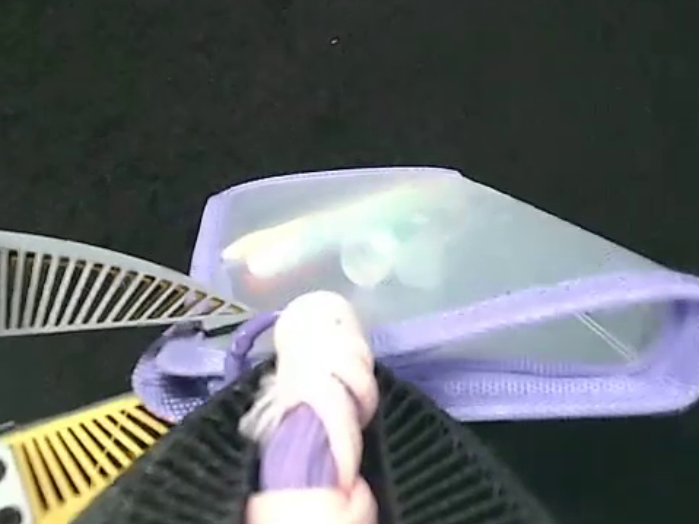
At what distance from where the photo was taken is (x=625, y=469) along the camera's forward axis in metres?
0.306

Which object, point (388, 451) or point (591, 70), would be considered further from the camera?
point (591, 70)

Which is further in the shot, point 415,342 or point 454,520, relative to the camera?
point 415,342

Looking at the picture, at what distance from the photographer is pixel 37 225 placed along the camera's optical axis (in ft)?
0.983

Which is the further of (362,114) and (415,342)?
(362,114)

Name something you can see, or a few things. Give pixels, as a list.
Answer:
- stationery [343, 237]

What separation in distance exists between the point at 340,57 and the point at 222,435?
0.866ft

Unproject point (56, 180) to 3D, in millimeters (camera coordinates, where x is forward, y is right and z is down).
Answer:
(306, -131, -36)

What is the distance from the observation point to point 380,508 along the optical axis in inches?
3.90

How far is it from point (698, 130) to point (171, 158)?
27.7cm

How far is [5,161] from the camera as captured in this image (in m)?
0.305

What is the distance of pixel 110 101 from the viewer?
0.318 meters

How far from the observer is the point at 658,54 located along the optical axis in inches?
14.27

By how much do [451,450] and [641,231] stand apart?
0.271m

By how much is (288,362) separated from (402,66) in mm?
252

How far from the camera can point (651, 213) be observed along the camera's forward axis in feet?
1.113

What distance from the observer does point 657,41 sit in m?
0.364

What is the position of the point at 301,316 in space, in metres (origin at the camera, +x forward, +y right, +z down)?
(0.131, -0.010, 0.011)
